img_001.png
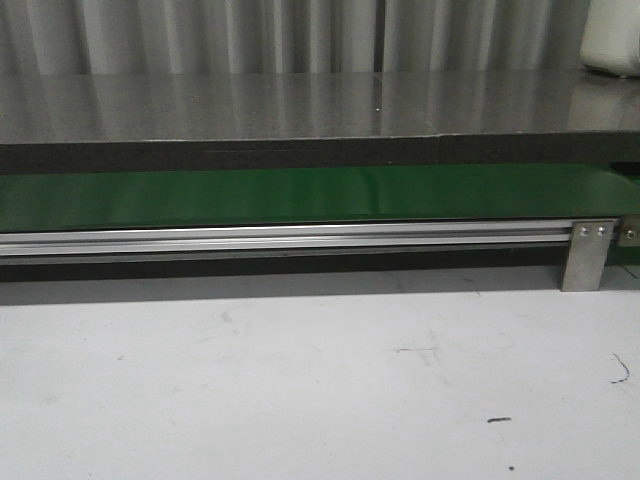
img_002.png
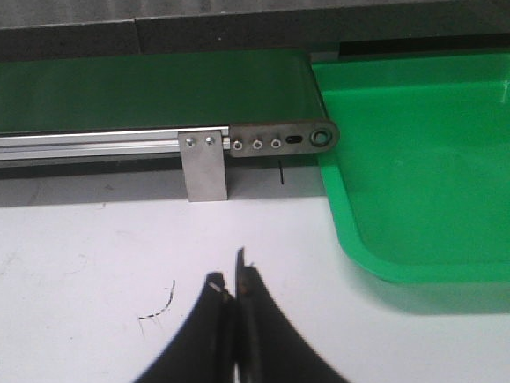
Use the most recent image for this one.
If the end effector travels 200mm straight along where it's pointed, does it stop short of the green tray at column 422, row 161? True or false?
True.

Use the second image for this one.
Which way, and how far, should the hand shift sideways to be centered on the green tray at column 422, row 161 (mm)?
right by 170

